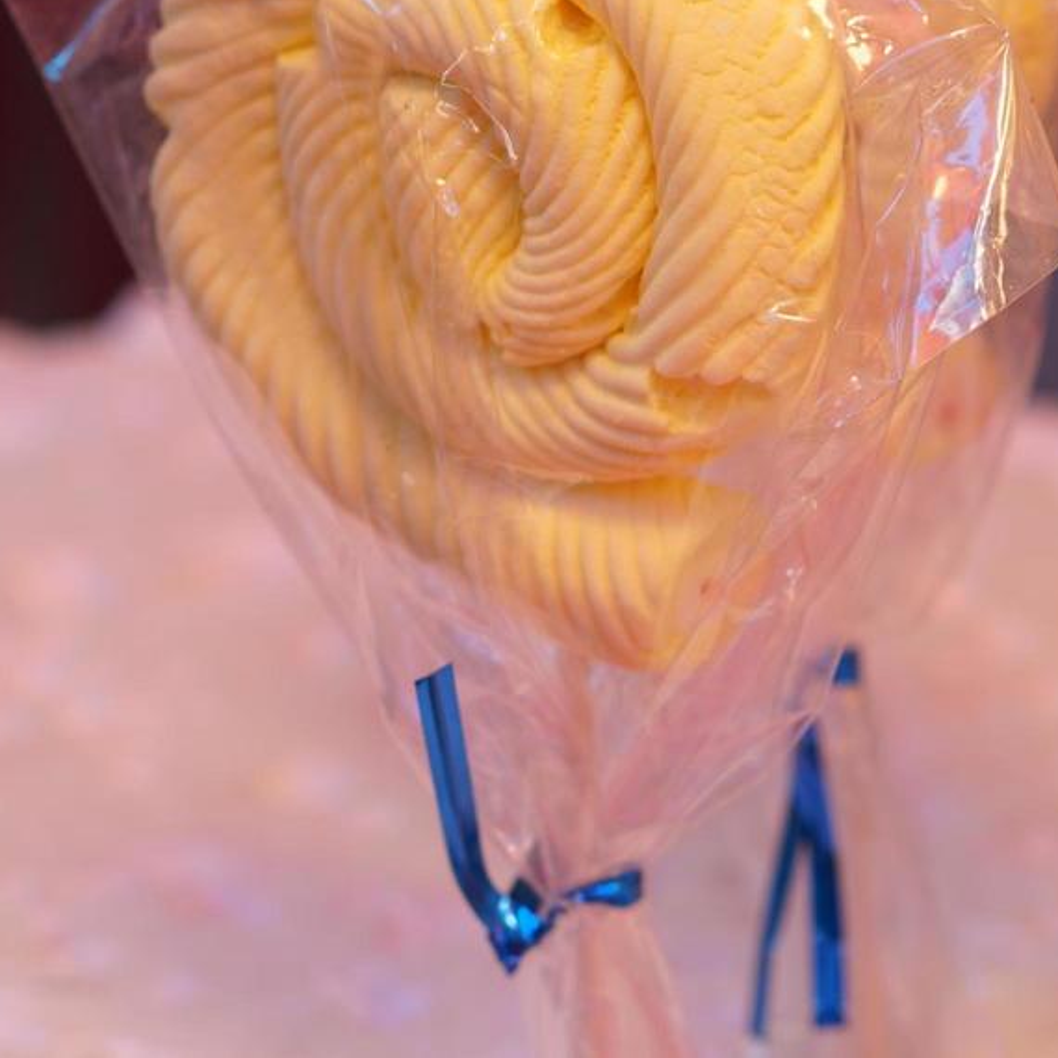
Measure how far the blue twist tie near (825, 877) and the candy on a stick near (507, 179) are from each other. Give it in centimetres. roughly 10.2 centimetres
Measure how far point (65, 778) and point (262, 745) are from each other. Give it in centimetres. roughly 2.6 centimetres
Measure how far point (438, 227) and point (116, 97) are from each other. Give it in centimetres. roughly 5.8 centimetres
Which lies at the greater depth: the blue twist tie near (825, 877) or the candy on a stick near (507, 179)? the blue twist tie
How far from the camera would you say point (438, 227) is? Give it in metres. roughly 0.386 metres
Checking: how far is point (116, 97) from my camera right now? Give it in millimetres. roughly 428 millimetres
